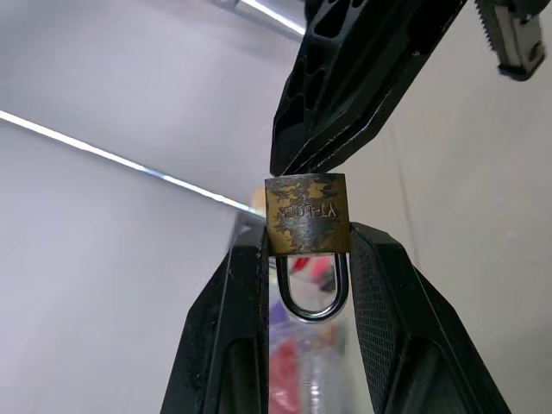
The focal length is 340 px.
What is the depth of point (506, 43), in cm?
10.4
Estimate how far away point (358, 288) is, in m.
0.090
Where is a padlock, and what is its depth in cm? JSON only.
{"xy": [307, 209], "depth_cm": 10.1}
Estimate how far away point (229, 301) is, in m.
0.066
